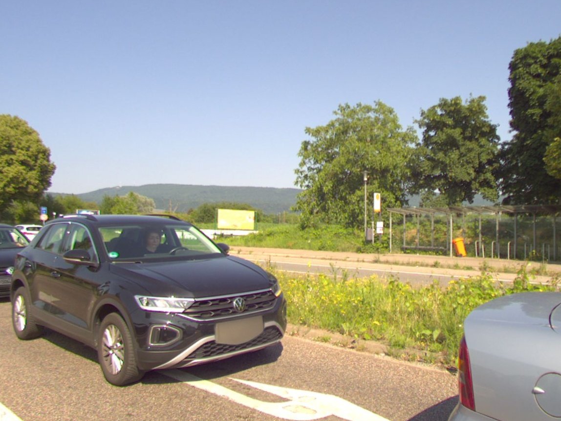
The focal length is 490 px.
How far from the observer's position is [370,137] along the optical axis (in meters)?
33.5

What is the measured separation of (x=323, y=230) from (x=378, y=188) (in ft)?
15.7

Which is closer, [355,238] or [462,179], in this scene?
[462,179]

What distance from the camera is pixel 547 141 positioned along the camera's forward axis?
2340 cm

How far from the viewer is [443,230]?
30.4 m

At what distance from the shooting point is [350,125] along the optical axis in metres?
36.2

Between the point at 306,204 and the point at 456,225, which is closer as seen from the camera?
the point at 456,225

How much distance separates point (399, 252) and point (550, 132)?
10.2 metres

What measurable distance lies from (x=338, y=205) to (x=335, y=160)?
15.8 feet

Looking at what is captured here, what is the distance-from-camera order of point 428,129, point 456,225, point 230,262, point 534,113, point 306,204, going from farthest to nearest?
point 306,204 → point 428,129 → point 456,225 → point 534,113 → point 230,262

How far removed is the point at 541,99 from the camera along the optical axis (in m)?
26.9

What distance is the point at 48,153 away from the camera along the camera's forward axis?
75.9 m

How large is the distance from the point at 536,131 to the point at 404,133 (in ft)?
36.1

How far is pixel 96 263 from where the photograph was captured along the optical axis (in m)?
5.01

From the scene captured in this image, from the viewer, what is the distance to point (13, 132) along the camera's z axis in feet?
249

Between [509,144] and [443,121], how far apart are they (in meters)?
6.09

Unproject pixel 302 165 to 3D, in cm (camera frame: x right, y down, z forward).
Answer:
(182, -341, 3776)

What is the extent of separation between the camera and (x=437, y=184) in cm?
3164

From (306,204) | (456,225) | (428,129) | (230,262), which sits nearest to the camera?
(230,262)

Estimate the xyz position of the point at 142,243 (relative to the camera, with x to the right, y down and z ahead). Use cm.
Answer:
(-172, 41, 642)

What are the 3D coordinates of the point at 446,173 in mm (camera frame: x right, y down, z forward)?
(10729, -2301, 30452)

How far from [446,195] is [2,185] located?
6234cm

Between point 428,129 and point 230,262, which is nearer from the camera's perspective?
point 230,262
